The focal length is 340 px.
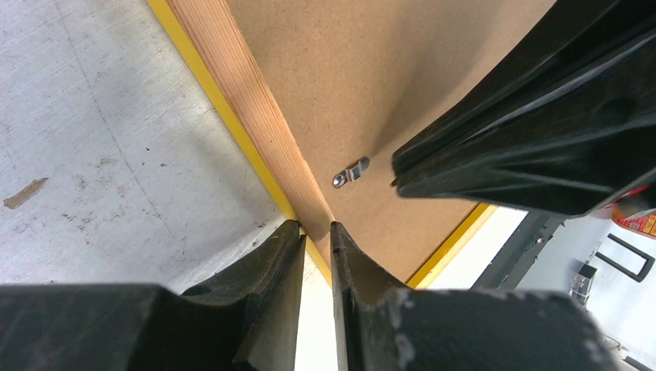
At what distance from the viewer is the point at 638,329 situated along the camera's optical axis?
1.89 metres

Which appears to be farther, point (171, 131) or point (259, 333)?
point (171, 131)

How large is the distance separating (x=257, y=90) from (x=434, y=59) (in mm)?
108

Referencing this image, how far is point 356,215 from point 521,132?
0.312ft

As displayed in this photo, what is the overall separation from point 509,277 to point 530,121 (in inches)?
15.11

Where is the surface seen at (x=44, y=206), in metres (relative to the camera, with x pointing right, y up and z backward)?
(-0.086, -0.005, -0.101)

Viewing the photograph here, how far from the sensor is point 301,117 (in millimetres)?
136

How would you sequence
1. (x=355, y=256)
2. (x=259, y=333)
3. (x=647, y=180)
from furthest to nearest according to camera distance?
(x=647, y=180), (x=355, y=256), (x=259, y=333)

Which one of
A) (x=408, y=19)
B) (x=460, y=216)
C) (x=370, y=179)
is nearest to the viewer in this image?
(x=408, y=19)

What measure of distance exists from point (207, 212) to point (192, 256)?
2.0 centimetres

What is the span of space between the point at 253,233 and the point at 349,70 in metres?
0.08

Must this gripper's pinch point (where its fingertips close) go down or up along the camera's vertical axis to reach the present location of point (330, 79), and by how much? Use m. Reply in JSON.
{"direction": "up", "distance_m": 0.062}

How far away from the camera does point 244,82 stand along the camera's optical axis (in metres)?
0.11

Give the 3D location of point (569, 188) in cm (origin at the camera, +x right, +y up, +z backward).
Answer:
(10.3, 0.1, -14.0)

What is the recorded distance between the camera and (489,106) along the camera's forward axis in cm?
12.7

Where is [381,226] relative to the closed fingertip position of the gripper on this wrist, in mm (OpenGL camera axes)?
(40, -6, -58)

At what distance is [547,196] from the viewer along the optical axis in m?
0.14

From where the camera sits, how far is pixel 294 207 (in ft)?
0.49

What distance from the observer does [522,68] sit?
11.7 cm

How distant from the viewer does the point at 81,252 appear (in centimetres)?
11.2

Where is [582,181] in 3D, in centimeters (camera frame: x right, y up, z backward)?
(9.6, 0.3, -12.4)

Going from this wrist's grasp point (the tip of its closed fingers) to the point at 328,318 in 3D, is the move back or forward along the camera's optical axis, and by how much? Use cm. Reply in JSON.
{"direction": "forward", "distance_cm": 6.7}

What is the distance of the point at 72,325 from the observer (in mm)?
31

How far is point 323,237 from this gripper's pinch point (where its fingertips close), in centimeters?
1.8

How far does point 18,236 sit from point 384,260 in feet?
0.61

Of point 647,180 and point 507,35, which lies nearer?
point 647,180

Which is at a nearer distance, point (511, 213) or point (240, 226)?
point (240, 226)
